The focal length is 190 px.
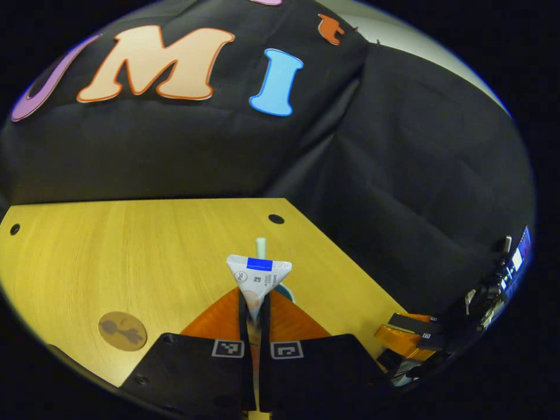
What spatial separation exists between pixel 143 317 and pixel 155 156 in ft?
1.41

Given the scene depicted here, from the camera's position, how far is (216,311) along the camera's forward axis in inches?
3.68

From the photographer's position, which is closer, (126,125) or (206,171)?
(126,125)

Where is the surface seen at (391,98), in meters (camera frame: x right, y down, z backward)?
(0.525, -0.562, -0.582)

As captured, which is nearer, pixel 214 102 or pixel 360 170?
pixel 214 102

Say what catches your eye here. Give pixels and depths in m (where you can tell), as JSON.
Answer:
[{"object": "round brown coaster", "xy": [122, 331]}, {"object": "yellow wooden desk", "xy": [118, 256], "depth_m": 0.250}, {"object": "white toothpaste tube", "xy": [258, 279], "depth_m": 0.123}]

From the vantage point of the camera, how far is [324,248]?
0.63m

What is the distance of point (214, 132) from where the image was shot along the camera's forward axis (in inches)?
18.07

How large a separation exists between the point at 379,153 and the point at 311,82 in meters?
0.42

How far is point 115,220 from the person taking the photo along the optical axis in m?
0.32

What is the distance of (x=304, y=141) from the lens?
2.274 feet

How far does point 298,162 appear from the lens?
0.75 meters

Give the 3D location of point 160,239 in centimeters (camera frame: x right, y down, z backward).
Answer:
(-26.7, 7.6, -35.4)

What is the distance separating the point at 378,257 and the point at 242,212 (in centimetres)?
65.5

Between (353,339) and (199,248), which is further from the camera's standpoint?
(199,248)

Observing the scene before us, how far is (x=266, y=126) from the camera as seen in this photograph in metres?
0.55

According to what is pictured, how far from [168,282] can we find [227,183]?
43.0cm

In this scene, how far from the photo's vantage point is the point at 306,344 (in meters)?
0.06
